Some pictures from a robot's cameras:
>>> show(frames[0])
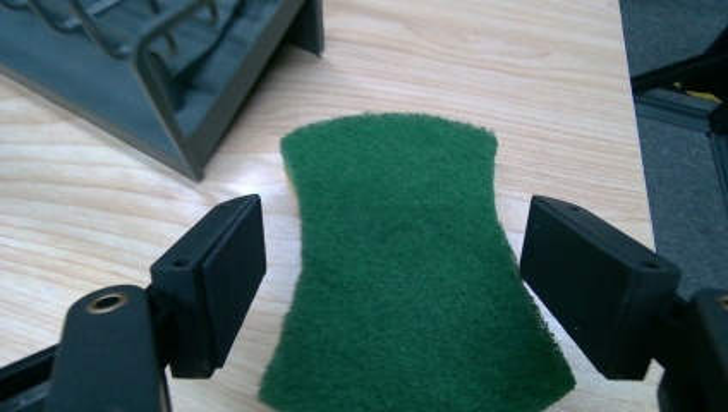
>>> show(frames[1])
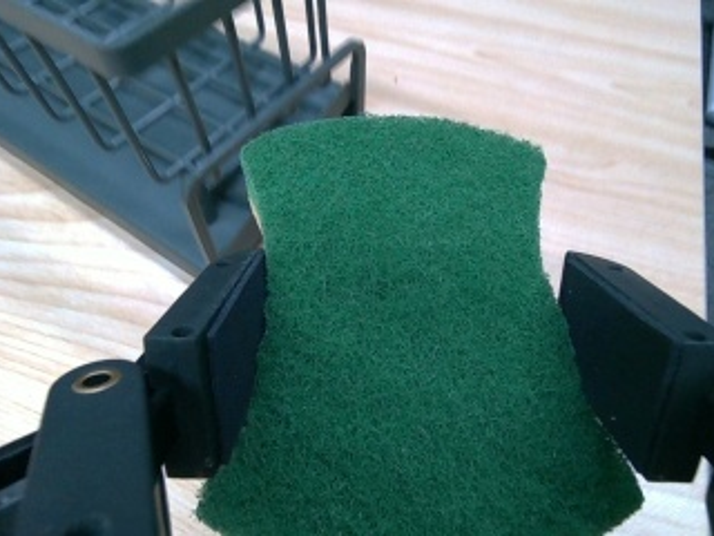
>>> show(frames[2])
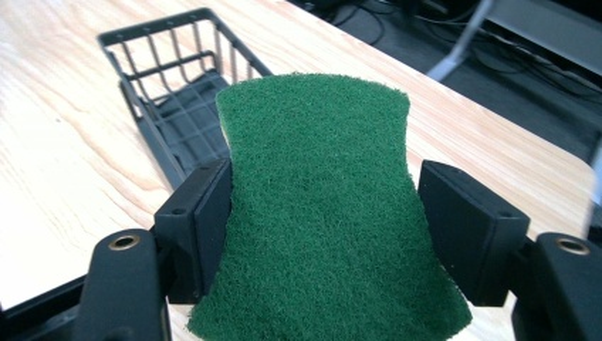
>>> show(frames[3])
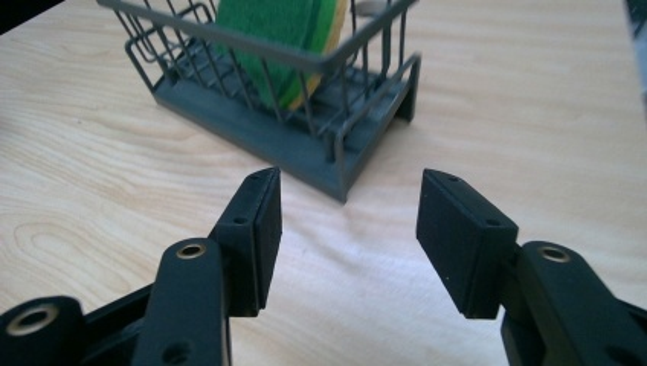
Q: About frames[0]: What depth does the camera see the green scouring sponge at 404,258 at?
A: 0.104 metres
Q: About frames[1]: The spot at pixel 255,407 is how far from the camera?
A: 0.083 metres
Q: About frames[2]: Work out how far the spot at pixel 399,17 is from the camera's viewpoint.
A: 1.695 metres
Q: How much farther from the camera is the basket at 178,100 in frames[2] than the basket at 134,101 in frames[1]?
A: 0.080 metres
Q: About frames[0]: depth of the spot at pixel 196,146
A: 0.142 metres
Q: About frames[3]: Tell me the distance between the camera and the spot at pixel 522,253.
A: 0.069 metres
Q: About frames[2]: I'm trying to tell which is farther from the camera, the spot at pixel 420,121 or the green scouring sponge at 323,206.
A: the spot at pixel 420,121
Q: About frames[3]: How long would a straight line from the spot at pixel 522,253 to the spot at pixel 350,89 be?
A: 0.190 metres
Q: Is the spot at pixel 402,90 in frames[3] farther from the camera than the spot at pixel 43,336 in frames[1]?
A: yes
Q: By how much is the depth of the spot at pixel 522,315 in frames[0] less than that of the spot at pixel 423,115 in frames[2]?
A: 0.275 metres
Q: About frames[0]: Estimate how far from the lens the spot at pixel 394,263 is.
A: 0.103 metres
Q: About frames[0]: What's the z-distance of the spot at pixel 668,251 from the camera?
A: 0.902 metres
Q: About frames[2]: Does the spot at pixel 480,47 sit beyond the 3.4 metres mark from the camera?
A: no
